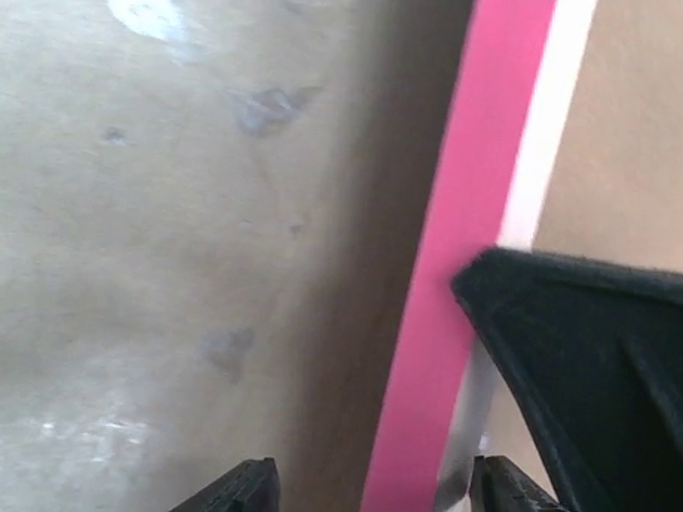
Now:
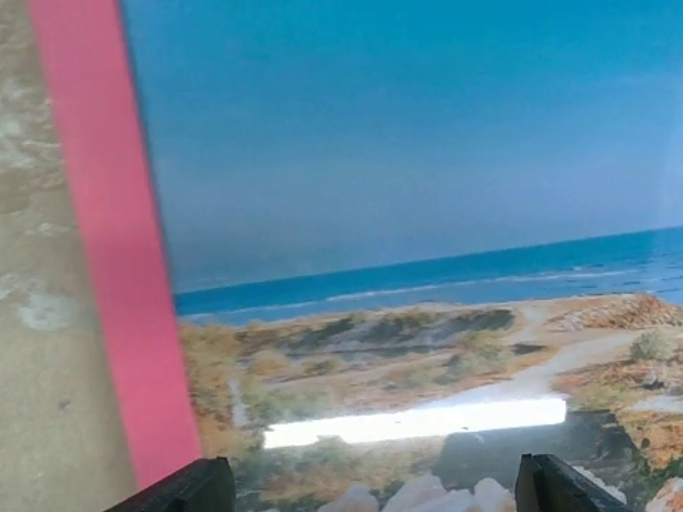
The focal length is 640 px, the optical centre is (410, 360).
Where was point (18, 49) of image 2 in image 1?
out of view
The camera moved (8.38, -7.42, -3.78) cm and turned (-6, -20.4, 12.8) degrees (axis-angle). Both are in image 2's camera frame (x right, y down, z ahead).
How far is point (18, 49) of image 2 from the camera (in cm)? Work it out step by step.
Match in image 1: out of view, so can't triangulate
Depth by eye ≈ 17.4 cm
